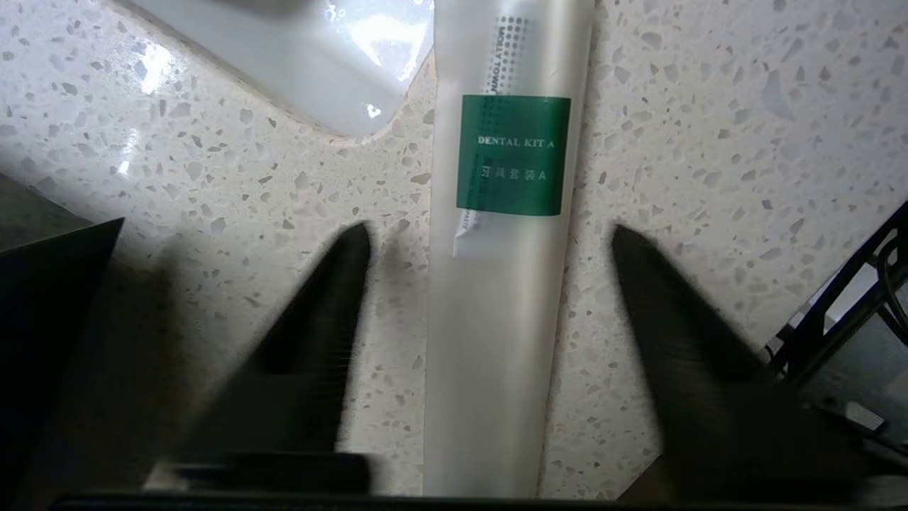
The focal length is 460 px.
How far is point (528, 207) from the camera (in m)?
0.114
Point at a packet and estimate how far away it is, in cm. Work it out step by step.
Position in the image: (504, 298)
Endpoints: (429, 245), (566, 249)
Span in pixels = sqrt((566 - 429)^2 + (249 - 245)^2) = 137 px
Physical span ≈ 3.6 cm
Depth = focal length * physical span / span in pixels = 460 * 3.6 / 137 = 12.1 cm
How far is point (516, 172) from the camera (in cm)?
11.3
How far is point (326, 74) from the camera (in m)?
0.126
